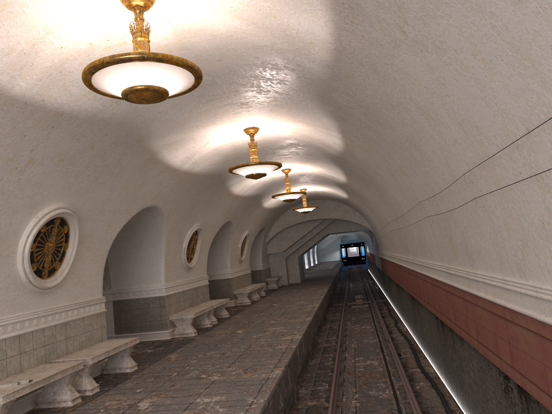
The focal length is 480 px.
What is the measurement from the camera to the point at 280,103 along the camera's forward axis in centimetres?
732

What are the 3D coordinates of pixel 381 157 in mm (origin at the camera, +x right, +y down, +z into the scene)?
(1683, -792, 7596)

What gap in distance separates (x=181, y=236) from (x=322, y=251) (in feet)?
163

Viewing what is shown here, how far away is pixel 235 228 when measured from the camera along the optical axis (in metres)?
16.6

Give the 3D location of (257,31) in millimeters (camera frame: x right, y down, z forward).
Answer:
(-187, -1766, 4812)

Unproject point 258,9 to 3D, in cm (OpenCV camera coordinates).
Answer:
(-16, -179, 433)

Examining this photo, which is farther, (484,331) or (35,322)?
(35,322)

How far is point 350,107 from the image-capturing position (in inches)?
244

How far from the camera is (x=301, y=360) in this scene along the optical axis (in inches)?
349

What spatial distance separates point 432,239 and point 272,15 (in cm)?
446

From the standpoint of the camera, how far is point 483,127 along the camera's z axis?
133 inches

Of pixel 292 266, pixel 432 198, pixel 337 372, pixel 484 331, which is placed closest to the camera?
pixel 484 331

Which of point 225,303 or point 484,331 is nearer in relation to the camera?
point 484,331

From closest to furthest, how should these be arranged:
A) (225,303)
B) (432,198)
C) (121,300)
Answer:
(432,198) → (121,300) → (225,303)

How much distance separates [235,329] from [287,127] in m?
5.01

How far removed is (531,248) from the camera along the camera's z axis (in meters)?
3.38

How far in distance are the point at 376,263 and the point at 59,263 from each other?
903 inches

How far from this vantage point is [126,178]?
7937 millimetres

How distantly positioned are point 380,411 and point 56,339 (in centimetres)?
525

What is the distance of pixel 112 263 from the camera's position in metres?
11.1

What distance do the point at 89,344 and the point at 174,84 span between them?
17.2 feet

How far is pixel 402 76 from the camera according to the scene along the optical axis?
13.4 ft

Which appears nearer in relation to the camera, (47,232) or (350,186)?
(47,232)
